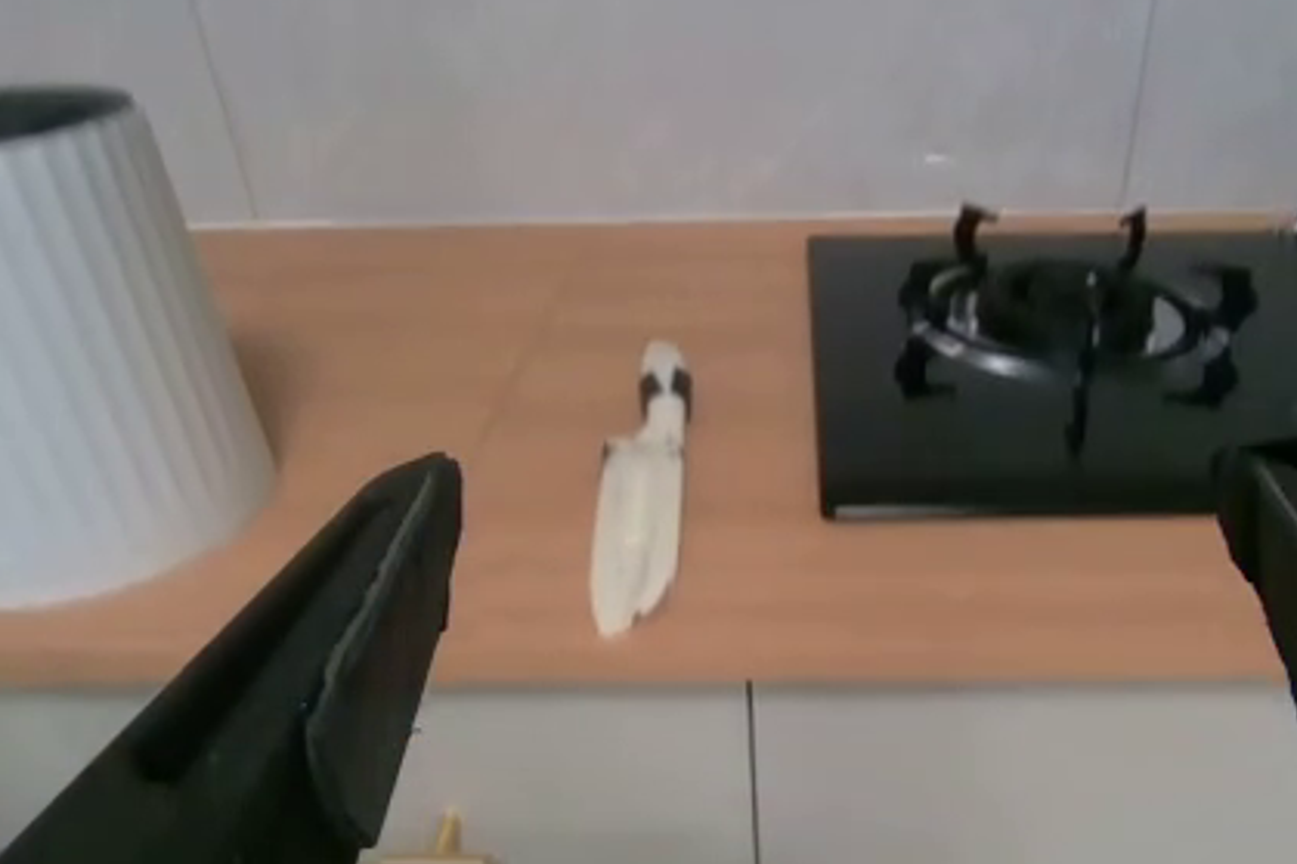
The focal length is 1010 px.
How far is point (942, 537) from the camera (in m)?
0.472
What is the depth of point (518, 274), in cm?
74.8
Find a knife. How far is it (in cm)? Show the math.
Position in the image: (636, 540)
Edges: (602, 486), (682, 494)
Apparent span = √((682 - 602)² + (494 - 486)²) = 80 px
Real span ≈ 3.9 cm
Distance from the camera = focal length · real span / apparent span = 1010 · 3.9 / 80 = 49.2 cm
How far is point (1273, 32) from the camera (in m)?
0.857
